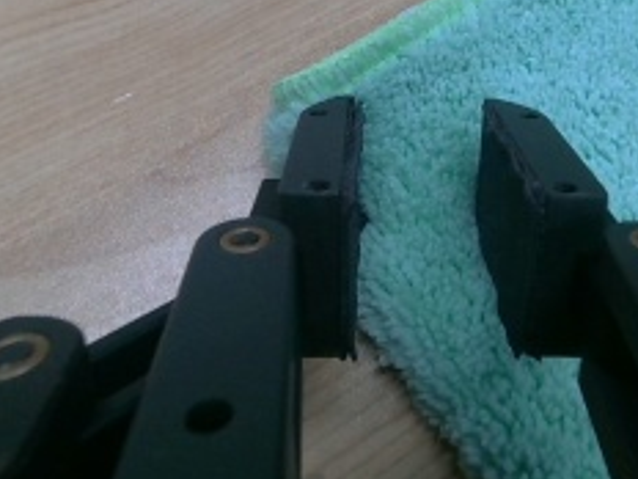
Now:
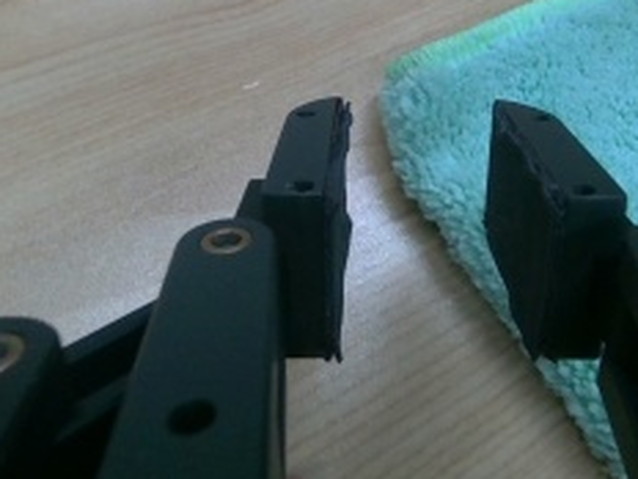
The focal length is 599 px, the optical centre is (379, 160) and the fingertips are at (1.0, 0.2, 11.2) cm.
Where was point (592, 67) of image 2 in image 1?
[544, 57]
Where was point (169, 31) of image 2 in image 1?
[22, 34]
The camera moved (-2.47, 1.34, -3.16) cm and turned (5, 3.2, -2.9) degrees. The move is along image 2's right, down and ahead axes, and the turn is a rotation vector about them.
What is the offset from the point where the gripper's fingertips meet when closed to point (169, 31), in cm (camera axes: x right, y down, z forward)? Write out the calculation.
Same point in image 1: (22, 34)
Lens distortion: small
With the camera's turn undone = (22, 34) rotated by (-5, -3.2, 2.9) degrees = (-13, 65)
Shift in x = -13 − 169 = -182 px
Pixels from centre = -13 − 379 = -392 px
Depth = (focal length × move right − pixels from centre × move ahead) / shift = (599 × (-2.47) − (-392) × (-3.16)) / (-182) = (-1479.53 − 1238.72) / (-182) = -2718.25 / (-182) = 14.9 cm
Right of the camera = (x − centre x) × depth / focal length = (169 − 379) × 14.9 / 599 = -5.2 cm
Down from the camera = (y − centre y) × depth / focal length = (31 − 160) × 14.9 / 599 = -3.2 cm
From the fingertips = (right, down, depth) − fingertips = (-5.2, -3.2, 14.9) − (1.0, 0.2, 11.2) = (-6.2, -3.4, 3.7) cm
Between the fingers? no
